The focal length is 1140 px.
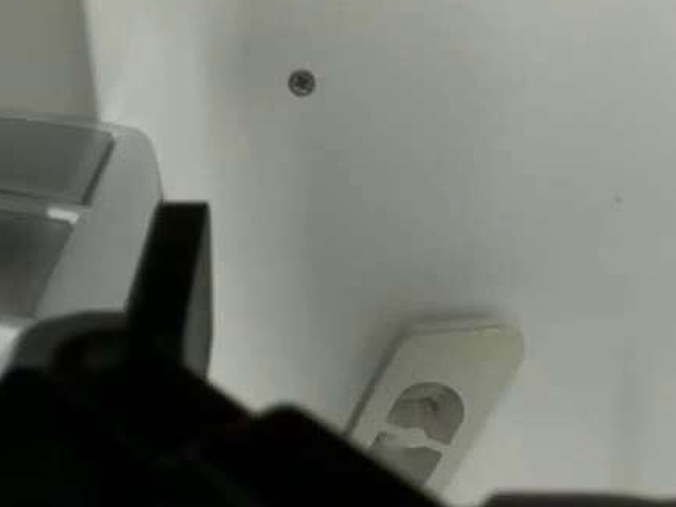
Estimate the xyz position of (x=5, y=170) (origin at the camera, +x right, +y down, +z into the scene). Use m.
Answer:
(-0.087, -0.022, 0.295)

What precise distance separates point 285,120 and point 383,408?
96 mm

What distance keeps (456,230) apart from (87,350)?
0.238m

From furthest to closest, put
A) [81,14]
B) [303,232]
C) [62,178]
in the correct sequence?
[303,232]
[81,14]
[62,178]

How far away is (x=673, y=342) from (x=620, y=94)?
0.085 metres

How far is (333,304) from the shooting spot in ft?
1.169

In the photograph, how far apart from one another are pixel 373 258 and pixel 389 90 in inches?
2.13

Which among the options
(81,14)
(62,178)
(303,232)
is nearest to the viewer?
(62,178)

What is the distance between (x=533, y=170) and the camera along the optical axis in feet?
1.099

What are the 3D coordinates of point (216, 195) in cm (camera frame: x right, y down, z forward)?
(-3.6, -1.8, 34.0)

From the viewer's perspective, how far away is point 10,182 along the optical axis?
0.290m

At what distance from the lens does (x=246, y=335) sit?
0.362 m

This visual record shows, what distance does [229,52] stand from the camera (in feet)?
1.050

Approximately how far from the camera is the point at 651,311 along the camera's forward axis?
356 mm

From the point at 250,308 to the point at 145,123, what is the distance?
6.8 cm

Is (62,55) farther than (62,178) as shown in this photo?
Yes

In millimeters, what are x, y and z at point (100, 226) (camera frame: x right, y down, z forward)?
(-60, -7, 285)

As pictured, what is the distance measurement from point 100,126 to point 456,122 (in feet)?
0.339

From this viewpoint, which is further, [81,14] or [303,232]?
[303,232]

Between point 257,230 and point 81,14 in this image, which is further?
point 257,230

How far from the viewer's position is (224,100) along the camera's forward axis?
12.85 inches

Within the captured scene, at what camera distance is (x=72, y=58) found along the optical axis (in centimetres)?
32.1

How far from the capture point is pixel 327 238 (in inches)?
13.62
